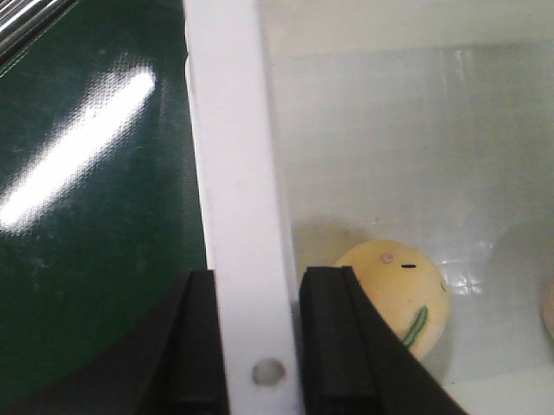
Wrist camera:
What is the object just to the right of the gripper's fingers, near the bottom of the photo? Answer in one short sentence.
It is a rounded, pale yellow object with a green mark and small reddish spots.
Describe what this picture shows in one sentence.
A close view past black gripper fingers shows a white strip running from top to bottom, with a shiny dark green surface on its left and a pale container holding a rounded yellow object on its right.
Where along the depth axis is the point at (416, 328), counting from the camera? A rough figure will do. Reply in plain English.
Roughly 0.24 metres from the viewpoint.
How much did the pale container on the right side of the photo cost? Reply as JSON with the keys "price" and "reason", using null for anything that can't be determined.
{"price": null, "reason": "The photo can't show what the container cost."}
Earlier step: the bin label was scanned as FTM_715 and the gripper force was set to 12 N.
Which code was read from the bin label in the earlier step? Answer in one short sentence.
The bin label was read as FTM_715.
